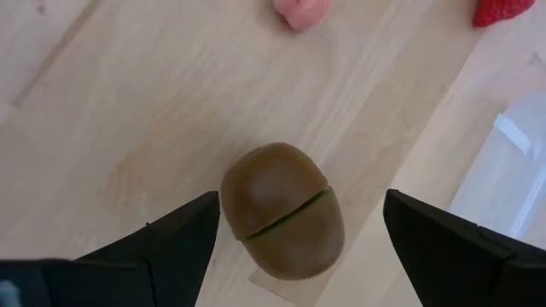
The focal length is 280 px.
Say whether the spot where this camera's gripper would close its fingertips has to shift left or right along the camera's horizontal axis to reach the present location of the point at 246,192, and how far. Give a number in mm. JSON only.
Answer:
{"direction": "left", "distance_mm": 21}

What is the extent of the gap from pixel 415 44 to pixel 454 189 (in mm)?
106

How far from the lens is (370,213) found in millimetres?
179

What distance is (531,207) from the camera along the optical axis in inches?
8.79

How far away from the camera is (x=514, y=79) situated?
205mm

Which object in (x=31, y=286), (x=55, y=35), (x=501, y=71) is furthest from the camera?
(x=501, y=71)

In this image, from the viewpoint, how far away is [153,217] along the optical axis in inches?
5.54

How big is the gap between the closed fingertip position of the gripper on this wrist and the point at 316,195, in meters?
0.014

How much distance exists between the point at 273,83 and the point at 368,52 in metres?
0.065

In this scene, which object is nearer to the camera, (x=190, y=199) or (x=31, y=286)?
(x=31, y=286)

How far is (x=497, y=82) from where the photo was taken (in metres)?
0.201

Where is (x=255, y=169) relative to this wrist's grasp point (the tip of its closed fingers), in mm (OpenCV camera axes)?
(-18, -13, 10)

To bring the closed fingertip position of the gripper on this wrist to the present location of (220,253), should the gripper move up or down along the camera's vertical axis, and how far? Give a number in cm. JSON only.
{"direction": "down", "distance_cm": 3.6}

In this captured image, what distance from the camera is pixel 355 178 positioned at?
173 millimetres

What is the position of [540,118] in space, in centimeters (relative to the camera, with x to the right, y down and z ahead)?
(21.2, -3.0, 21.7)

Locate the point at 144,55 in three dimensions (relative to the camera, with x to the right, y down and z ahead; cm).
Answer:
(-6.2, -4.9, 13.3)

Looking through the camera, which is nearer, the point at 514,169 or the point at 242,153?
the point at 242,153

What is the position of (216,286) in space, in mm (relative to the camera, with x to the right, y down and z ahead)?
(-32, 73, 154)

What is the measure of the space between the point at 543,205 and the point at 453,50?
0.154 metres

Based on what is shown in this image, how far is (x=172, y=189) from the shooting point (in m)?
0.142

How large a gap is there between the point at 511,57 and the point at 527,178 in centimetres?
9.7

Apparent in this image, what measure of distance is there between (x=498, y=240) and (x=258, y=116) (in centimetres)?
11.4

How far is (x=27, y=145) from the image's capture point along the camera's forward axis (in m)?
0.122

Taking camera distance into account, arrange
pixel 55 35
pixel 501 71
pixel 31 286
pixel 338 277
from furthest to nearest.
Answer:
pixel 501 71
pixel 338 277
pixel 55 35
pixel 31 286

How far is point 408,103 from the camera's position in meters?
0.179

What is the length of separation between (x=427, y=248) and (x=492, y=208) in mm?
182

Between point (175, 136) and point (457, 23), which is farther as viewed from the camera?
point (457, 23)
